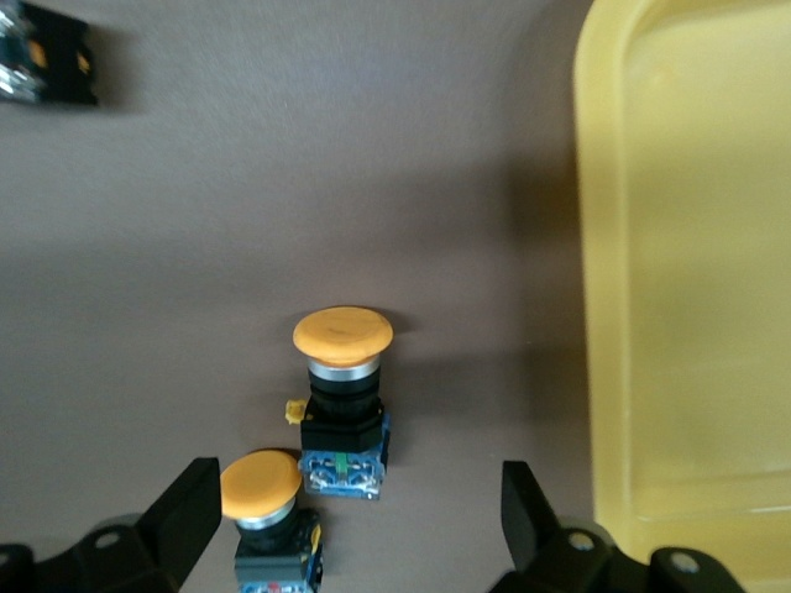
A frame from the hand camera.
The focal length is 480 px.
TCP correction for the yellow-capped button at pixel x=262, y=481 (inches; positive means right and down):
-1.9, 1.0
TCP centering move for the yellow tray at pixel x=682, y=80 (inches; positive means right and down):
4.4, -5.3
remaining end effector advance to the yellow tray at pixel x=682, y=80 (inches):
0.7
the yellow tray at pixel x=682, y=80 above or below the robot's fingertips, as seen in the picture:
above
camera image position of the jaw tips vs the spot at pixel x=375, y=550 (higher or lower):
higher
